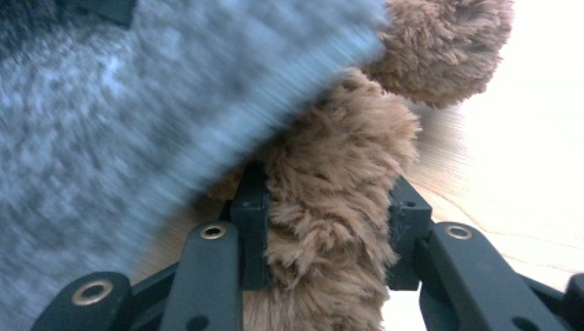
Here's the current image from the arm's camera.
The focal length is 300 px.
* **distance from camera to pixel (579, 204):** 149 mm.
* **distance from camera to the bear limb @ (331, 228):** 73 mm.
* **distance from camera to pixel (550, 115):** 196 mm.
* **distance from camera to pixel (160, 304):** 62 mm.
* **distance from camera to pixel (389, 73):** 164 mm.
* **distance from camera to pixel (267, 312):** 77 mm.
* **straight-line distance pixel (550, 115) to pixel (383, 255):** 198 mm.
